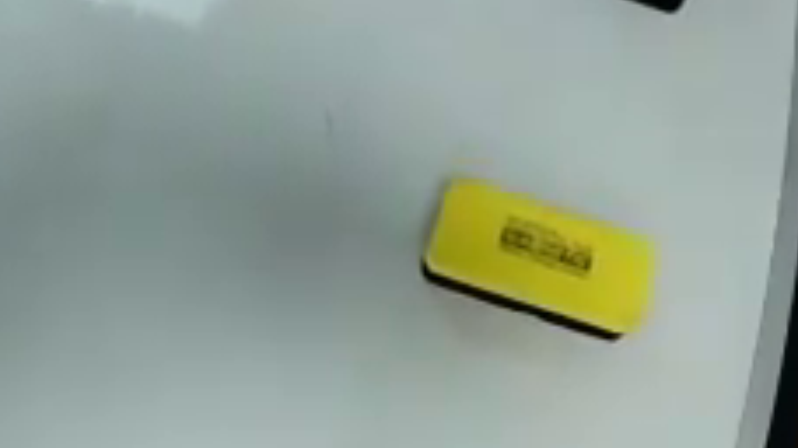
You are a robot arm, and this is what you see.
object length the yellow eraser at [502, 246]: 108 mm.
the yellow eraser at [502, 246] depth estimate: 351 mm.
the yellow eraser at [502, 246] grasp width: 52 mm.
